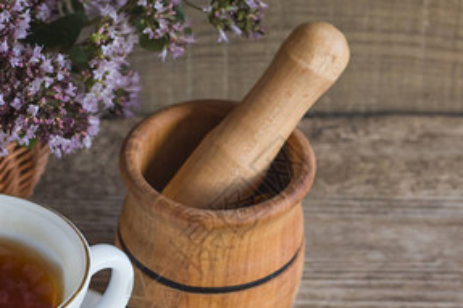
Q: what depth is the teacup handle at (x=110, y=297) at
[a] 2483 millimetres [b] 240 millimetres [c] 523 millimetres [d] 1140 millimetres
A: c
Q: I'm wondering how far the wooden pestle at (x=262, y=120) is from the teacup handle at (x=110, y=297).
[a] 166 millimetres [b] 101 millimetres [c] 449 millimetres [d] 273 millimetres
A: b
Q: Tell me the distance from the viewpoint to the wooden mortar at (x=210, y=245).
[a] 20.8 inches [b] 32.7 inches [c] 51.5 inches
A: a
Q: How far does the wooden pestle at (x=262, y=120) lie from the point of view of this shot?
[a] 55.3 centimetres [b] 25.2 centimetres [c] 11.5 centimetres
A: a
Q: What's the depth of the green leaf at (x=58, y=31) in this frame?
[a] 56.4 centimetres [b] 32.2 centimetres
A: a
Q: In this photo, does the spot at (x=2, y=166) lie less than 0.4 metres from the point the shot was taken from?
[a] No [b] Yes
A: a
